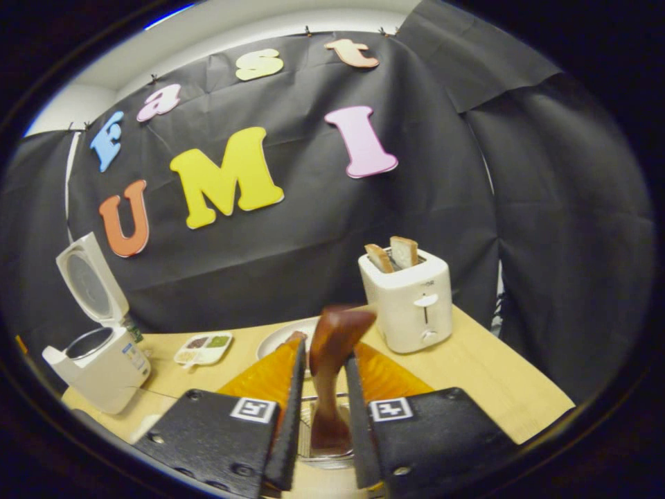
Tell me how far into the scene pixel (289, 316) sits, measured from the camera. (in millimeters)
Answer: ~658 mm.
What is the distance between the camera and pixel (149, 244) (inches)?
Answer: ~21.6 in.
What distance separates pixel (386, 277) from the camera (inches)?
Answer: ~14.6 in.
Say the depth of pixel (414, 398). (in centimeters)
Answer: ~6.3 cm.
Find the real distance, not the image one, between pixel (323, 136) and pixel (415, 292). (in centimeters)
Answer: ~56.7 cm.
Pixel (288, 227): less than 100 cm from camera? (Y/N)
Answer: Y.
